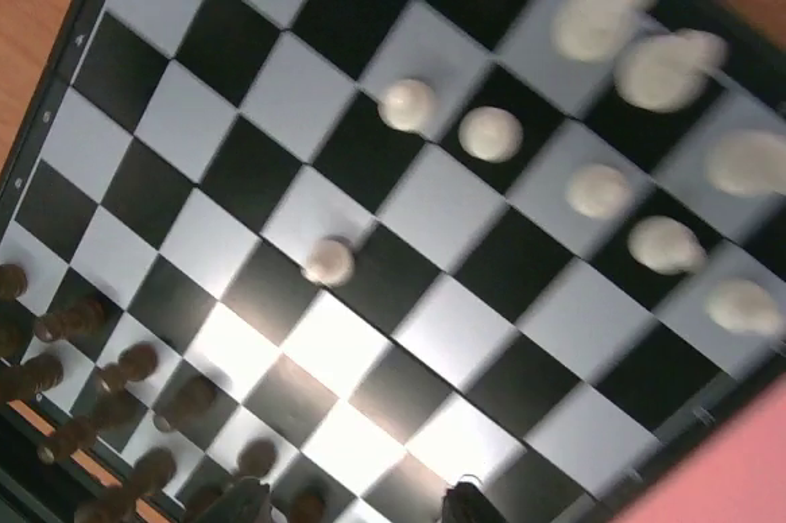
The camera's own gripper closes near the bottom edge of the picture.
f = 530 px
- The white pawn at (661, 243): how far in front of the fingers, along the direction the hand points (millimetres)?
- approximately 88 mm
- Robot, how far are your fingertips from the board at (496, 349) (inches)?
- approximately 4.3 in
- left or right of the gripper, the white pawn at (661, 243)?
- right
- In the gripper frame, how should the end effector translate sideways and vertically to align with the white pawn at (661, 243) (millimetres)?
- 93 mm to the right, then 23 mm up
